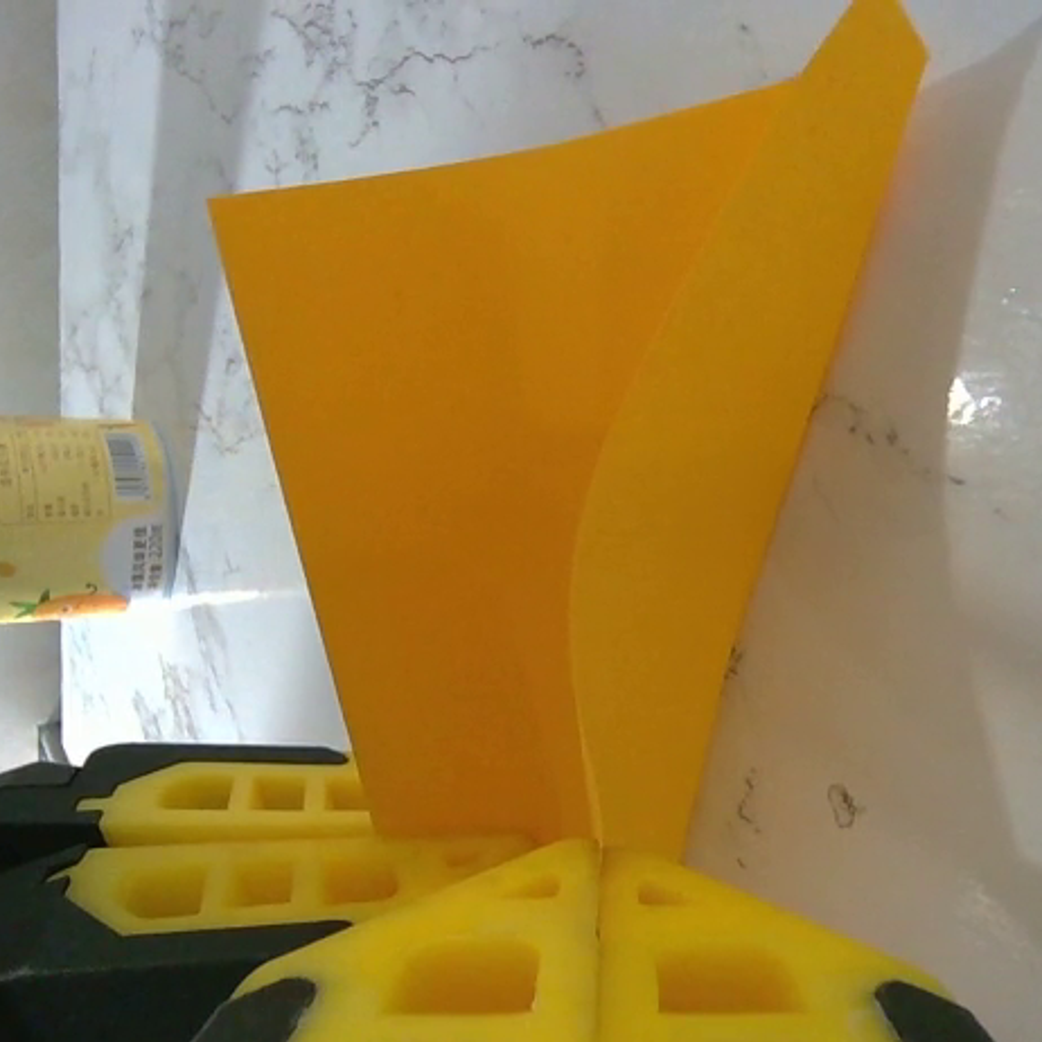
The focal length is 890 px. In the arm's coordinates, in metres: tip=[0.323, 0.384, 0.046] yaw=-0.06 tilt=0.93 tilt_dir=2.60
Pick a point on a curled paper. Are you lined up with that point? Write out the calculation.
Curled paper: pixel (486, 452)
Going straight down, the gripper lands at: (792, 823)
Gap right in the image ≈ -0.027 m
Gap up in the image ≈ 0.047 m
Image right, in the arm's axes = (cos(yaw), sin(yaw)) = (cos(-0.06), sin(-0.06)) = (0.998, -0.060)
Image up, in the arm's axes = (-sin(yaw), cos(yaw)) = (0.060, 0.998)
Move = gap right × image right + gap up × image up = -0.027 × (0.998, -0.060) + 0.047 × (0.060, 0.998) = (-0.024, 0.049) m
Target = tip + move = (0.323, 0.384) + (-0.024, 0.049) = (0.299, 0.433) m
Length of the move = √((-0.024)² + 0.049²) = 0.055 m
Lined up (within 0.02 m)? 0.055 ≥ 0.02, so no
